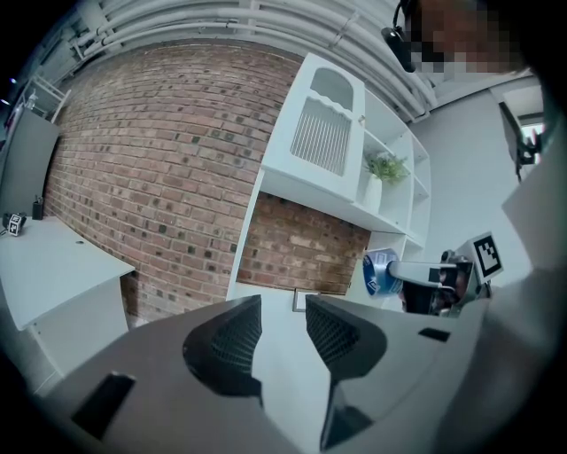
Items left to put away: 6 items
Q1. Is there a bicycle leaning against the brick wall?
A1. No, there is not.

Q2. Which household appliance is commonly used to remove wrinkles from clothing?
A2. An iron

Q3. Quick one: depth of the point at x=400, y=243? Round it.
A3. 0.54 meters

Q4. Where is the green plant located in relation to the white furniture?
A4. The green plant is on an open shelf of the white cabinet, next to its door.

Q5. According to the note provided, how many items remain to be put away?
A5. 6 items

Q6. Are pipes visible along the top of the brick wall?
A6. Yes, white pipes run along the top of the brick wall.

